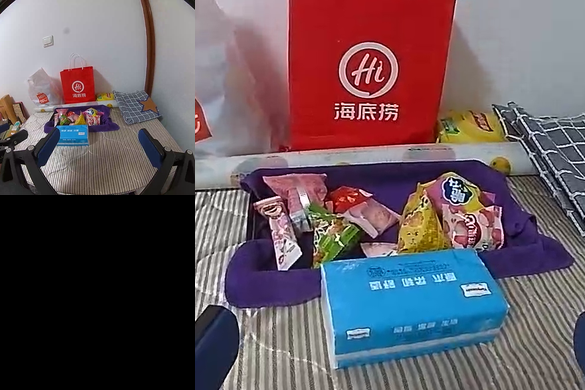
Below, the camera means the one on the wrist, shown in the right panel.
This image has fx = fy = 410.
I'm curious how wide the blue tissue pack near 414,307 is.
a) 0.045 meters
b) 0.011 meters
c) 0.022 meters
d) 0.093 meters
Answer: d)
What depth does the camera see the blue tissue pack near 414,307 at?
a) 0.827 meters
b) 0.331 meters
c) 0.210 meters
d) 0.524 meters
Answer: b)
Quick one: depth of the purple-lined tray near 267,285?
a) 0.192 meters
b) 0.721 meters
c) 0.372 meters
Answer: c)
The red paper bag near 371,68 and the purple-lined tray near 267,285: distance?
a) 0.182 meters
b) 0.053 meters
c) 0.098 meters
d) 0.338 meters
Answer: d)
